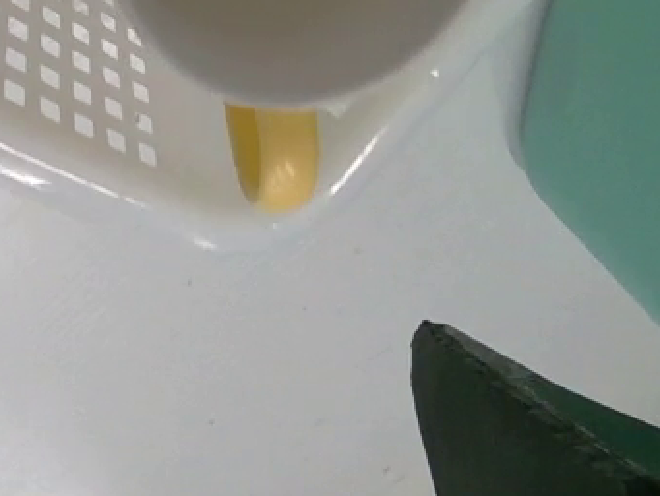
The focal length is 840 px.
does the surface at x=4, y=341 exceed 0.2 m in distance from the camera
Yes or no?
Yes.

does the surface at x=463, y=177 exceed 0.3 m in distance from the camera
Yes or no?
Yes.

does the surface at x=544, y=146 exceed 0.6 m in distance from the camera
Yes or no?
No.

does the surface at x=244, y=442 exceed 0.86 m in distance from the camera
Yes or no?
No.

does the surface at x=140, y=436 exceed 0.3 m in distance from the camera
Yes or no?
Yes.

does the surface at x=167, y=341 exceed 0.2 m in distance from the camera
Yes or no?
Yes.

